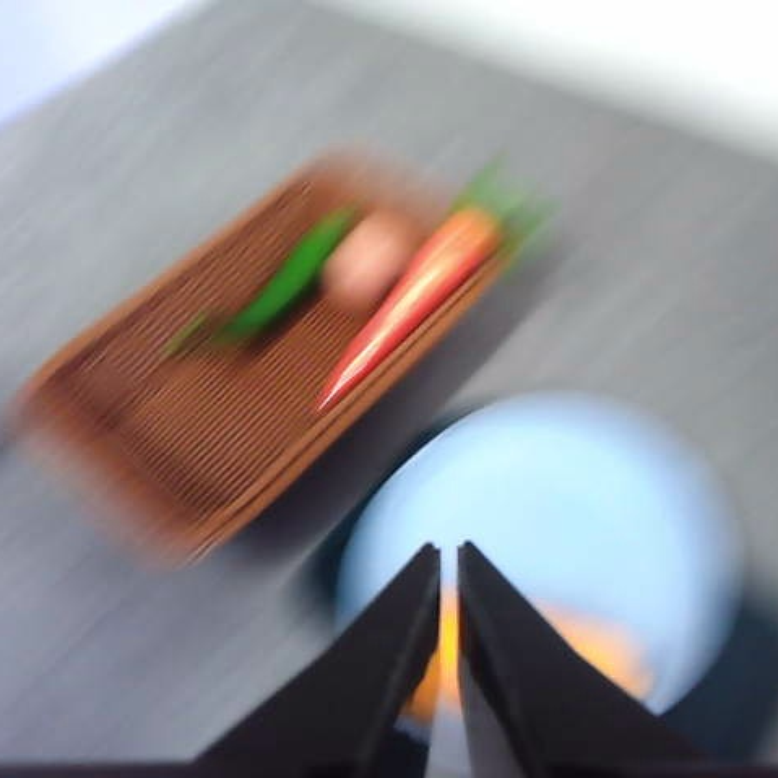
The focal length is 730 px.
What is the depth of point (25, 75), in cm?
77.3
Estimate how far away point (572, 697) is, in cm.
7.4
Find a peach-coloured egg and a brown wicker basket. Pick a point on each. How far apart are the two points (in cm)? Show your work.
Peach-coloured egg: at (372, 255), depth ~ 53.3 cm
Brown wicker basket: at (195, 439), depth ~ 49.9 cm
Difference across the image ~ 17.6 cm
Depth difference = 53.3 - 49.9 = 3.4 cm
Distance = sqrt(difference across the image**2 + depth difference**2) = sqrt(17.6**2 + 3.4**2) = 17.9 cm
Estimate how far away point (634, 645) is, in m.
0.402
